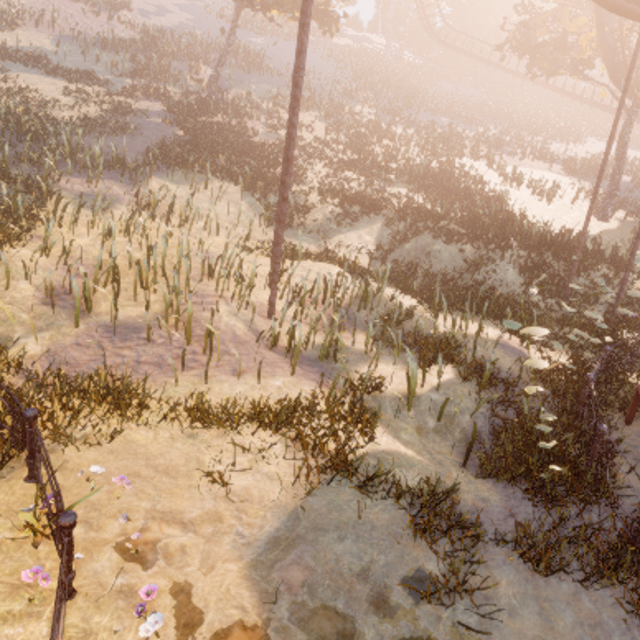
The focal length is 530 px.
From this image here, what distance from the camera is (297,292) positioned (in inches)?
566

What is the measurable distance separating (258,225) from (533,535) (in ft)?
49.5

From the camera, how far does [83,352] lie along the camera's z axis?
1046cm

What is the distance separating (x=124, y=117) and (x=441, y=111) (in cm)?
3022

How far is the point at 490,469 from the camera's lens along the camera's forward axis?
8820mm

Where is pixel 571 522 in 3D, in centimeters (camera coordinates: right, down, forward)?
(375, 296, 786)

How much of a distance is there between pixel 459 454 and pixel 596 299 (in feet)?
36.2

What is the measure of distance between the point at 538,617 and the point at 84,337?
889 cm

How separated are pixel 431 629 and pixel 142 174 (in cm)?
1821

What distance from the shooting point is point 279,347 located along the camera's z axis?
11.7 m

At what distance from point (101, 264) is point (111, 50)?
1189 inches

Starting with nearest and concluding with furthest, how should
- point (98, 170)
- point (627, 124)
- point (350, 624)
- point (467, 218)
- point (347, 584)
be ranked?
point (350, 624)
point (347, 584)
point (98, 170)
point (467, 218)
point (627, 124)

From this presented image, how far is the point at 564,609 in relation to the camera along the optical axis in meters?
6.49

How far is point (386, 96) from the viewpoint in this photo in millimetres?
43663

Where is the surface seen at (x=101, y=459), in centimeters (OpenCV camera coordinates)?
(-300, 189, 798)

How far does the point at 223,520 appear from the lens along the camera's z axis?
7193mm

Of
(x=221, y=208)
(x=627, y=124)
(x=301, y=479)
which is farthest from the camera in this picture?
(x=627, y=124)

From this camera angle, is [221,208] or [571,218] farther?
[571,218]

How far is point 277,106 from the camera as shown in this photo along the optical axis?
32794 mm

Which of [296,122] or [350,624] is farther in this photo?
[296,122]

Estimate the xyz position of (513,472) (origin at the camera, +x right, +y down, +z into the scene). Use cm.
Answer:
(311, 239, 844)

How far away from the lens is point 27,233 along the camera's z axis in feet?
46.2

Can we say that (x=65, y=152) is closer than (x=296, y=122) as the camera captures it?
No
